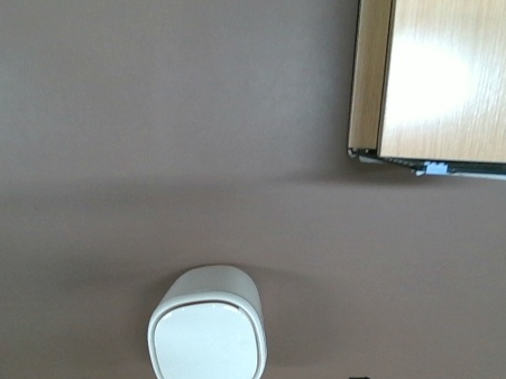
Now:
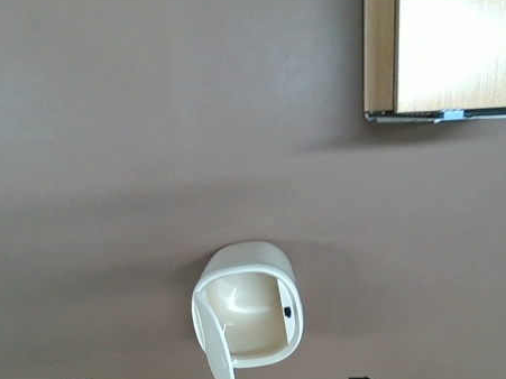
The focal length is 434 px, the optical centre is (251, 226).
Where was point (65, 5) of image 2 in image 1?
[48, 3]
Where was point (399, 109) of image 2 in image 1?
[383, 152]
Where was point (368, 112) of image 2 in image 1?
[351, 149]
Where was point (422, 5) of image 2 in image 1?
[415, 49]
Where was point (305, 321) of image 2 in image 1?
[268, 352]
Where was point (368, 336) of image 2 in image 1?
[331, 376]
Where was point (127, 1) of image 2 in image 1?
[113, 7]
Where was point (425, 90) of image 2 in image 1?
[411, 135]
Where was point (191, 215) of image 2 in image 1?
[159, 235]
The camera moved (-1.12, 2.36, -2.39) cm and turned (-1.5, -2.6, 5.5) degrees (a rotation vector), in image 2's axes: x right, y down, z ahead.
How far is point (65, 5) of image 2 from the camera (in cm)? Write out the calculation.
Same point in image 1: (48, 3)
Lens distortion: small
Without the rotation = (48, 3) rotated by (1.5, 2.6, -5.5) degrees = (48, 13)
Disparity in x = 48 − 65 = -17 px
Pixels from centre = 48 − 251 = -203 px
Depth = (focal length × move right − pixels from centre × move ahead) ÷ disparity = (434 × (-1.12) − (-203) × (-2.39)) ÷ (-17) = (-486.08 − 485.17) ÷ (-17) = -971.25 ÷ (-17) = 57.1 cm
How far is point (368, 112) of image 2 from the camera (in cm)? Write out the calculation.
Same point in image 1: (351, 149)
Lens distortion: small
Without the rotation = (351, 149) rotated by (1.5, 2.6, -5.5) degrees = (364, 126)
Disparity in y = 126 − 112 = 14 px
Pixels from centre = 126 − 226 = -100 px
Depth = (focal length × move down − pixels from centre × move ahead) ÷ disparity = (434 × 2.36 − (-100) × (-2.39)) ÷ 14 = (1024.24 − 239) ÷ 14 = 785.24 ÷ 14 = 56.1 cm
